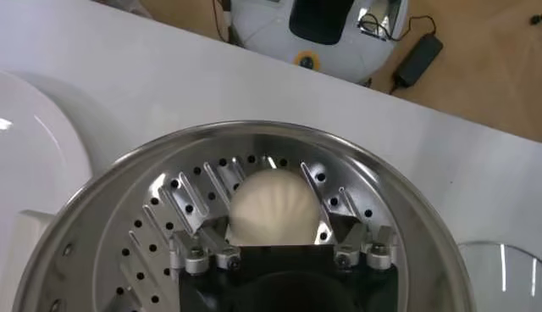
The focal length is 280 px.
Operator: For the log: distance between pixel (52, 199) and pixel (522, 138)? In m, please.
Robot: roughly 0.671 m
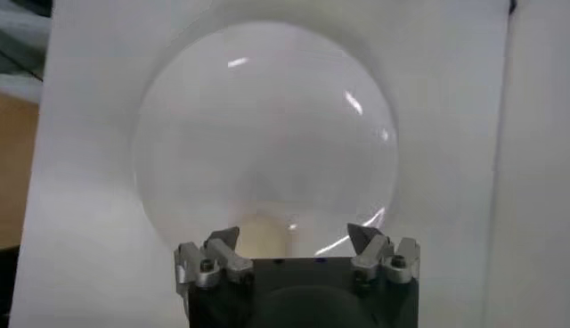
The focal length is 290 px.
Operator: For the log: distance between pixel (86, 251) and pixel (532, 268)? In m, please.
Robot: roughly 0.542 m
